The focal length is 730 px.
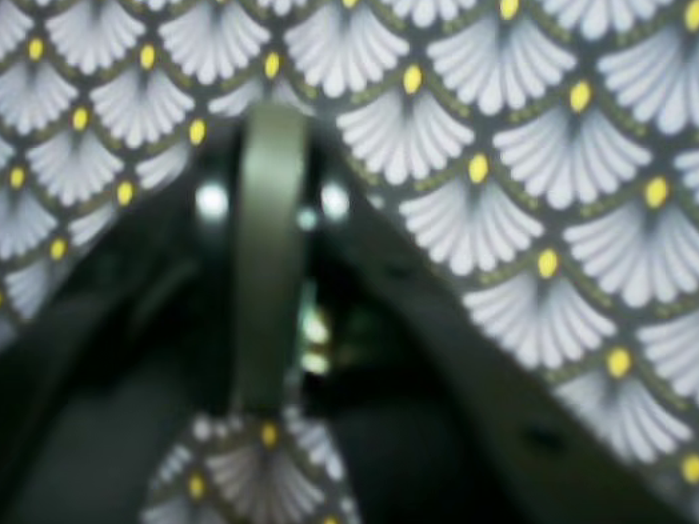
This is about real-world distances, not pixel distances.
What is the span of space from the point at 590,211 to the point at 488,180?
0.96 inches

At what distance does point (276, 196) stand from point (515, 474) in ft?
0.155

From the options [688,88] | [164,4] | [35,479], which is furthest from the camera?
[164,4]

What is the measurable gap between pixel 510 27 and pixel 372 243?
11.3cm

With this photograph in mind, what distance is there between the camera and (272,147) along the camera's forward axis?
0.097m

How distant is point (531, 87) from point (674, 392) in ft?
0.256

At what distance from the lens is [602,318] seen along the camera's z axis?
0.597 feet

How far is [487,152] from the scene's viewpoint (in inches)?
7.30

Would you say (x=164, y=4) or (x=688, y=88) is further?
(x=164, y=4)

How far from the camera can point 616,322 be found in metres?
0.181

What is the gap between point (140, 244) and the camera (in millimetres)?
85

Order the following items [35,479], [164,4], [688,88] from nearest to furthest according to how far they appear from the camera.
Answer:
[35,479]
[688,88]
[164,4]

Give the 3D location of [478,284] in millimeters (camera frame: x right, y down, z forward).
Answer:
(31, 5, 188)

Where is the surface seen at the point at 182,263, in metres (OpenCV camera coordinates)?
(-0.021, 0.000, 0.088)

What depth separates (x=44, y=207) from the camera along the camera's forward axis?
0.706 feet

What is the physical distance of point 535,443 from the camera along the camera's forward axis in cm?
6.7

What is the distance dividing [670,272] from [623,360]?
23 mm

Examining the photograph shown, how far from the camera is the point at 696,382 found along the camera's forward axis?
17.8 centimetres

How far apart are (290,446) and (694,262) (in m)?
0.110

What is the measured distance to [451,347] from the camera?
0.076 m

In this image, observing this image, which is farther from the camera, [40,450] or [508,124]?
[508,124]

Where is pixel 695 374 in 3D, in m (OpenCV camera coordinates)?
(0.077, 0.025, 0.178)

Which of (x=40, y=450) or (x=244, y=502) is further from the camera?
(x=244, y=502)
